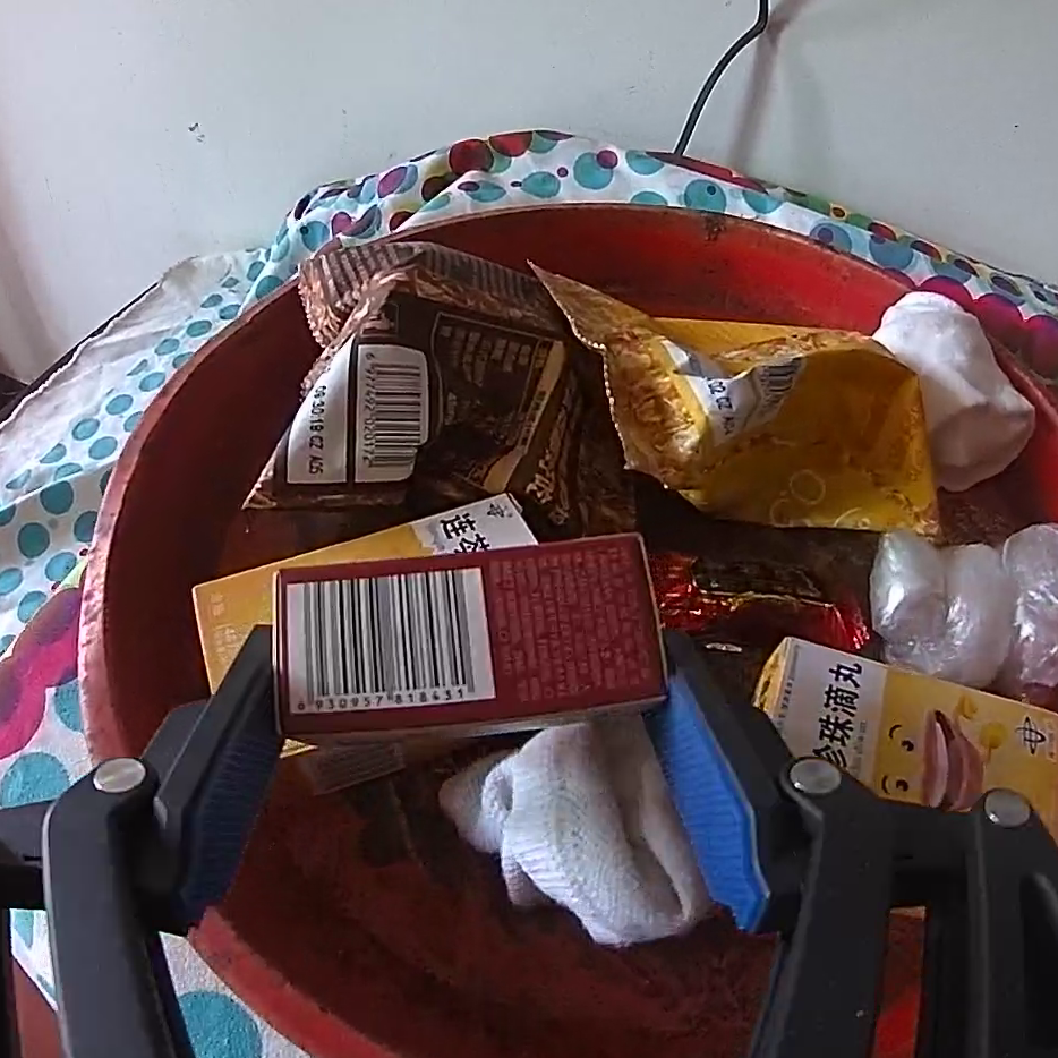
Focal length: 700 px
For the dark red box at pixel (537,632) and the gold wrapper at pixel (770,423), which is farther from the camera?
The gold wrapper is deeper.

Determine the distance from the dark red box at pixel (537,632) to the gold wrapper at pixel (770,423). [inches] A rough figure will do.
Approximately 4 in.

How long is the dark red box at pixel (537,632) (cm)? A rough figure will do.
Maybe 6 cm.

